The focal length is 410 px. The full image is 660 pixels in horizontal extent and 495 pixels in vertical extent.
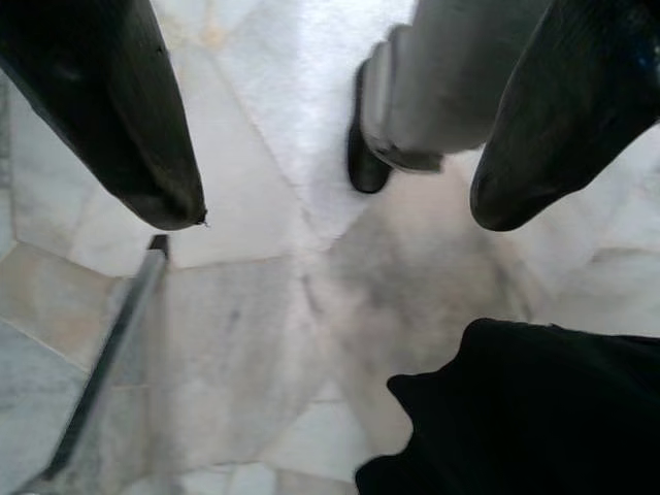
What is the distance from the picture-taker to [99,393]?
1.250 ft

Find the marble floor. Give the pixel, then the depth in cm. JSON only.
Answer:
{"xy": [238, 308], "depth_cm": 60.3}

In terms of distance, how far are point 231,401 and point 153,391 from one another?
0.115 metres

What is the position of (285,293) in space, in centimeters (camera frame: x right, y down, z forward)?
(-6.6, 5.8, 60.5)

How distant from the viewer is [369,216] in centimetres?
60.3

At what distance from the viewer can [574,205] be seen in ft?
2.016

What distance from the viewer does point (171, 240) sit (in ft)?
1.940

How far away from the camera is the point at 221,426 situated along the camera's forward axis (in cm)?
61.0

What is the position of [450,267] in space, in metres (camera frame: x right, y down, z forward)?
(0.178, 0.021, 0.612)

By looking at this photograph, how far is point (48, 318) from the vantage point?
588 millimetres

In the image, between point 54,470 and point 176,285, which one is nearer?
point 54,470

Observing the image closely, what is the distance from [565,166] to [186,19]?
646 millimetres

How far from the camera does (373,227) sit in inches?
23.81

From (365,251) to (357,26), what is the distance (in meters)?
0.321

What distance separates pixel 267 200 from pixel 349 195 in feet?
0.387

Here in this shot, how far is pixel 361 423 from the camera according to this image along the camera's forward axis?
617 mm

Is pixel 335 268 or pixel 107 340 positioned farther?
pixel 335 268
